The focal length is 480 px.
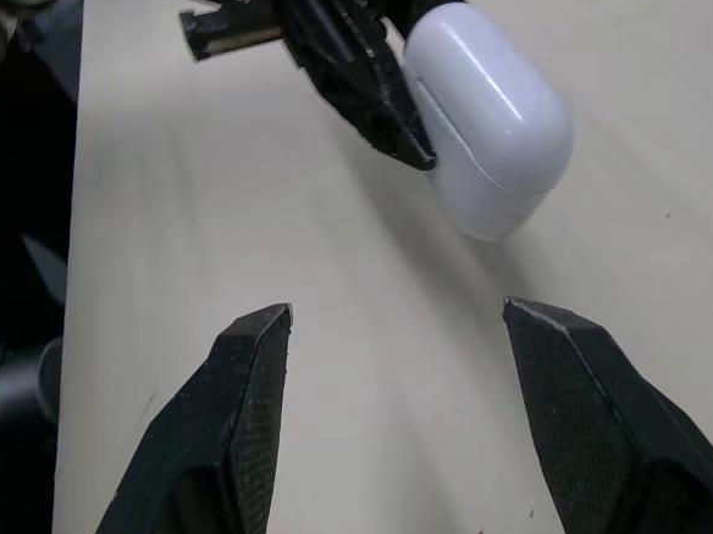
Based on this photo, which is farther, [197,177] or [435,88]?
[197,177]

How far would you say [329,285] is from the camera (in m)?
0.234

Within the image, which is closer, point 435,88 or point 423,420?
point 435,88

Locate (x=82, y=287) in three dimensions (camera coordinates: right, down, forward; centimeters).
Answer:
(-14.8, 1.1, 25.6)

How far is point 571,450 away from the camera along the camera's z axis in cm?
7.3

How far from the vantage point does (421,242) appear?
242mm

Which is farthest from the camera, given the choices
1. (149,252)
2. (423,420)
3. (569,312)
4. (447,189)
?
(149,252)

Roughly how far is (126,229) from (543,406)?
25.5cm

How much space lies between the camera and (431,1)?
0.152m

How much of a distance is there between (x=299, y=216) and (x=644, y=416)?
0.216m

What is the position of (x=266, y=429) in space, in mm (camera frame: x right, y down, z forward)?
(-14, 26, 77)

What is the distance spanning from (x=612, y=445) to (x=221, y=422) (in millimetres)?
52

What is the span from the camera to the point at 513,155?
9.7 centimetres

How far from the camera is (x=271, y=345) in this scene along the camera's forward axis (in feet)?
0.266

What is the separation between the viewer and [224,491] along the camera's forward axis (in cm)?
6.0

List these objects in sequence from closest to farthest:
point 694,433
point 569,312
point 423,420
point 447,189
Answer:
point 694,433 < point 569,312 < point 447,189 < point 423,420

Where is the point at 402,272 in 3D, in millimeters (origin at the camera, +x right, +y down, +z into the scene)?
(22, 3, 234)

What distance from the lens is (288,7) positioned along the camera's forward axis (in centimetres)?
14.7

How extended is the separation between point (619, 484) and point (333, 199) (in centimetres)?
21.9

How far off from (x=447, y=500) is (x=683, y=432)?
0.132 metres

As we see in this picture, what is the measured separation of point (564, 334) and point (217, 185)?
243mm

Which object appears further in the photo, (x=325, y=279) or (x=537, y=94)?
(x=325, y=279)

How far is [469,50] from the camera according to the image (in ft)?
0.348
